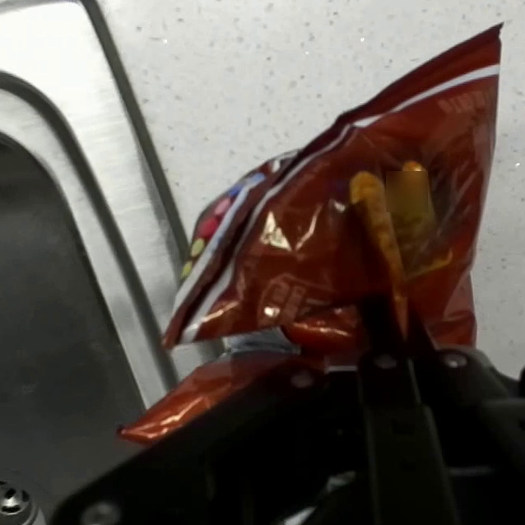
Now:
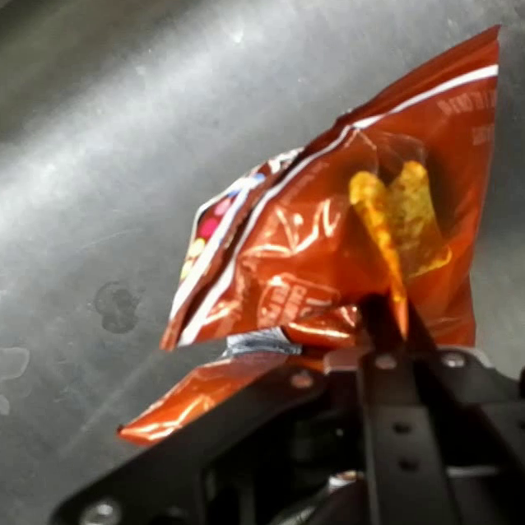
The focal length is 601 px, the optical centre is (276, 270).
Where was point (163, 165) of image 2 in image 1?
out of view
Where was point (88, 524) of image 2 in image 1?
on the gripper
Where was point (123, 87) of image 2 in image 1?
out of view
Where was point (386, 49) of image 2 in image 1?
[13, 267]
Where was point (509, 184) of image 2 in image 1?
[75, 356]
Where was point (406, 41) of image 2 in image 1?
[26, 266]
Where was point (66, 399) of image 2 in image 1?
out of view
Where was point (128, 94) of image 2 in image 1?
out of view
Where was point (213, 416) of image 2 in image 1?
on the gripper
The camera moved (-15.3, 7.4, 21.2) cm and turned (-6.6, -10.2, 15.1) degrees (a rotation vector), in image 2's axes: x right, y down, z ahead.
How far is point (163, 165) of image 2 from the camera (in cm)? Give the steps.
Same point in image 1: out of view, so can't triangulate
Depth by eye ≈ 24.9 cm
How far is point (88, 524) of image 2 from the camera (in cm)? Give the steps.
Same point in image 1: it moves with the camera, so can't triangulate
Depth by eye ≈ 8.3 cm
